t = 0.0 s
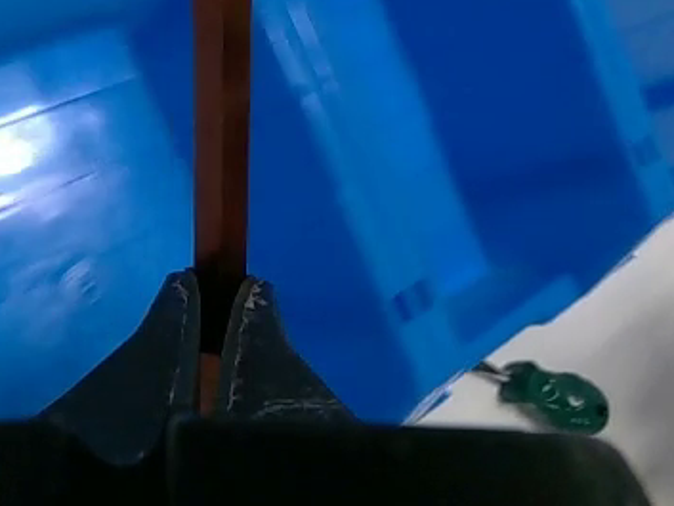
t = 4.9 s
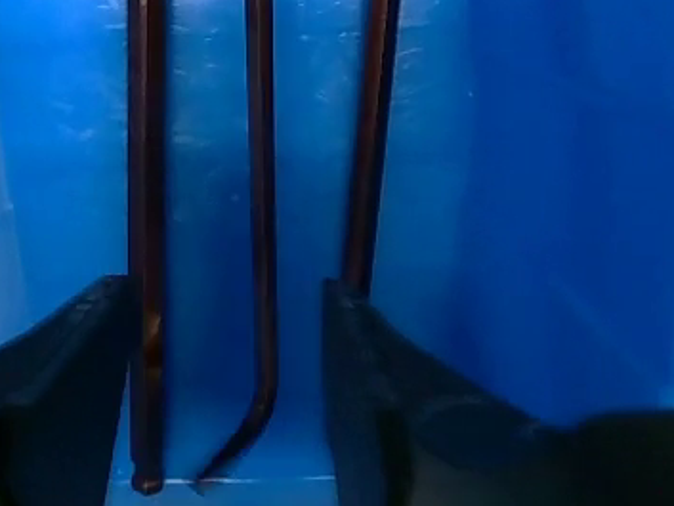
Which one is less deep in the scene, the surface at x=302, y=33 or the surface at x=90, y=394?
The surface at x=90, y=394.
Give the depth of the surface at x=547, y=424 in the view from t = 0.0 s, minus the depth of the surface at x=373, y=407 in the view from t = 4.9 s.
14 inches.
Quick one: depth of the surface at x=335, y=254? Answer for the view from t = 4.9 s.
8 inches.
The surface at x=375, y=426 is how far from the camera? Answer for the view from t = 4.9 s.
3 inches.
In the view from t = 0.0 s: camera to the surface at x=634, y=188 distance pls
14 inches.
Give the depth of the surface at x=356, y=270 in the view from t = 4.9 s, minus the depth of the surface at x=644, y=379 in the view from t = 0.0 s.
-12 inches.
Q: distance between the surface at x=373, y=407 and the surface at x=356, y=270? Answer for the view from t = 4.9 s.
5 inches.
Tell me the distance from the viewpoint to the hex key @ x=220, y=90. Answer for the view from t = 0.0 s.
5 inches.
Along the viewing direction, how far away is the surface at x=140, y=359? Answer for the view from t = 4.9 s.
9 inches.
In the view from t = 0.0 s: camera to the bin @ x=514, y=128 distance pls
15 inches.
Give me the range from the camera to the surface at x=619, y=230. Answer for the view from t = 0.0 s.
15 inches.
